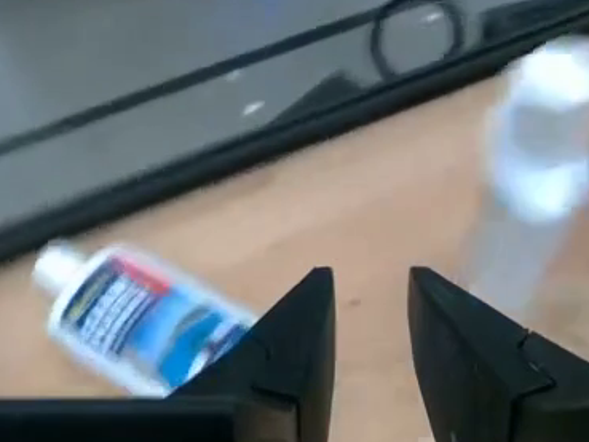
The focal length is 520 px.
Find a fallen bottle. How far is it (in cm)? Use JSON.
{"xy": [138, 319], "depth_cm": 27.9}
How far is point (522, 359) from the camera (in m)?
0.066
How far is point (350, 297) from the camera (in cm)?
32.0
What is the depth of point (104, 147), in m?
1.587
